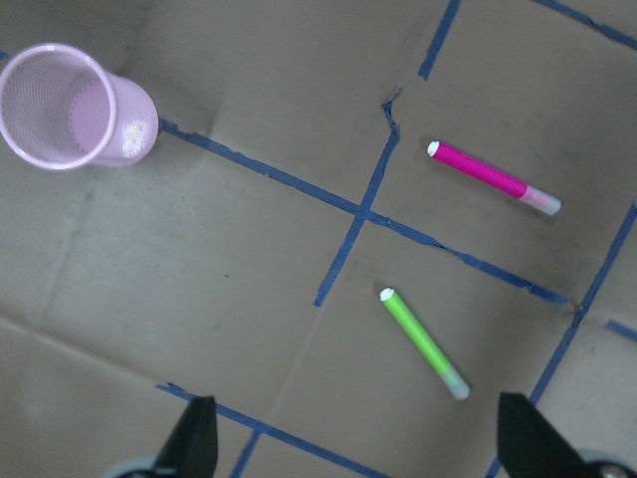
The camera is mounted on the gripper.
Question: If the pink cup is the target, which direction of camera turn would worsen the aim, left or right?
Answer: right

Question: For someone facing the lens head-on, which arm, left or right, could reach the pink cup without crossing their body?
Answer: right

